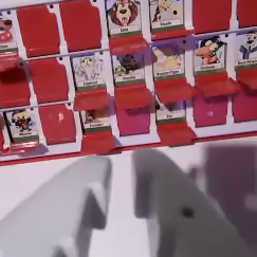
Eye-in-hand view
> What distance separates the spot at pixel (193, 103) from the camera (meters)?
Close to 0.297m.
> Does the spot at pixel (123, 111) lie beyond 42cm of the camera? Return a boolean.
false
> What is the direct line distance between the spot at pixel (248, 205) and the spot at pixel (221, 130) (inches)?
I'd say 2.5in.
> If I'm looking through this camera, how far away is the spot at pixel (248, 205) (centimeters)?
Around 31.0cm.
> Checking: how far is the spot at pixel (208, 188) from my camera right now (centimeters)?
Its depth is about 31.3cm.
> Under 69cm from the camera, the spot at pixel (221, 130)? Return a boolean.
true
